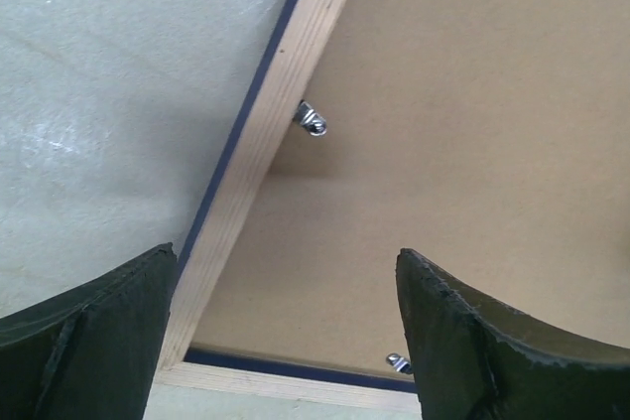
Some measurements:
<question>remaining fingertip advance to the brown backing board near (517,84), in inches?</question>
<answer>3.2 inches</answer>
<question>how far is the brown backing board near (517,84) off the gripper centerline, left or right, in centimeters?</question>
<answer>right by 10.3 centimeters</answer>
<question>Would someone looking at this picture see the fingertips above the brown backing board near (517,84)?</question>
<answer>no</answer>
